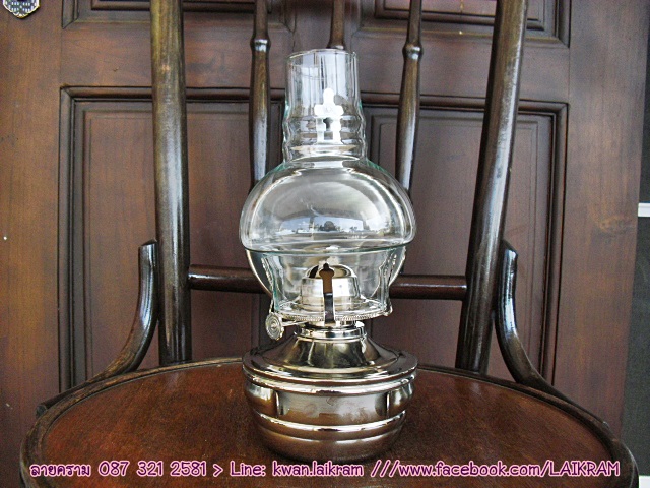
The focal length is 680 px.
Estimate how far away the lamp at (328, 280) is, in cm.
45.9
